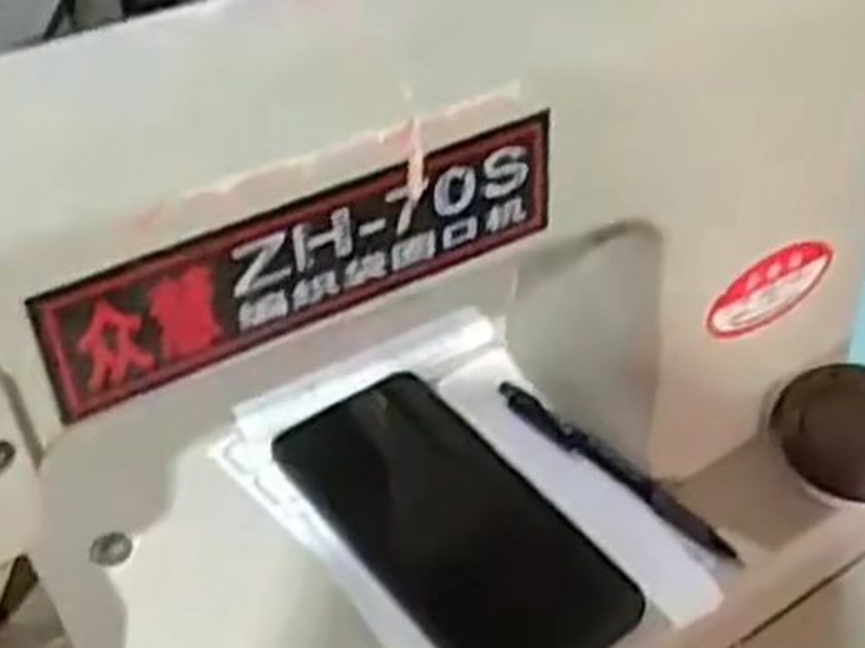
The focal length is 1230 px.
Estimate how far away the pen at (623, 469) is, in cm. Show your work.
Opposite edges: (499, 386), (739, 558)
Physical span across the view: about 13.0 cm
Apparent span = sqrt((739 - 499)^2 + (558 - 386)^2) = 295 px
Distance = focal length * physical span / apparent span = 1230 * 13.0 / 295 = 54.2 cm
